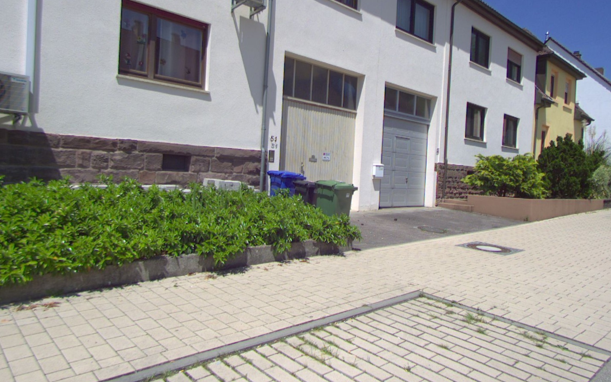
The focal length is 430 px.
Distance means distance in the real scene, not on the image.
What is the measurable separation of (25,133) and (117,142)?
4.51ft

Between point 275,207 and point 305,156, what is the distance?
3831mm

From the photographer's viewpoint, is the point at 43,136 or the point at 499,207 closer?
the point at 43,136

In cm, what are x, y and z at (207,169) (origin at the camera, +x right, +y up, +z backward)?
(-198, 41, -849)

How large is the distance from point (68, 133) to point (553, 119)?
74.2ft

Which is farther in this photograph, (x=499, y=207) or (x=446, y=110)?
(x=446, y=110)

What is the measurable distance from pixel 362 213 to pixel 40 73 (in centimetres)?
788

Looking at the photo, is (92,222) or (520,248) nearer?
(92,222)

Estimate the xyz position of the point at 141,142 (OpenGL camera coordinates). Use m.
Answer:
(-2.95, 0.84, -7.51)

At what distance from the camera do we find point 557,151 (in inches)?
671

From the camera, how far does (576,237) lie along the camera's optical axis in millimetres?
10125

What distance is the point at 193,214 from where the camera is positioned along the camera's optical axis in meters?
5.65

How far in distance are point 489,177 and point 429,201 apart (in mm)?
2077

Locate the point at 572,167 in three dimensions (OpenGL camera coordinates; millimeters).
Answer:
(10053, 880, -16476)

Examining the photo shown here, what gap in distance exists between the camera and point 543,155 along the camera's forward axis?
17.1m

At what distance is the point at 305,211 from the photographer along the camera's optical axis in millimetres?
7498

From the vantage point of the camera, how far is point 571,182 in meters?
16.4

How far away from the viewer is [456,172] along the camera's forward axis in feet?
50.5

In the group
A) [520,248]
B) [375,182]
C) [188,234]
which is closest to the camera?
[188,234]

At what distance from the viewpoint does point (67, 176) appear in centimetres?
573

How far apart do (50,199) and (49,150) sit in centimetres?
201

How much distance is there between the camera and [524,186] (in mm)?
13949

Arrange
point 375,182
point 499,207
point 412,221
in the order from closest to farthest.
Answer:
point 412,221 → point 375,182 → point 499,207
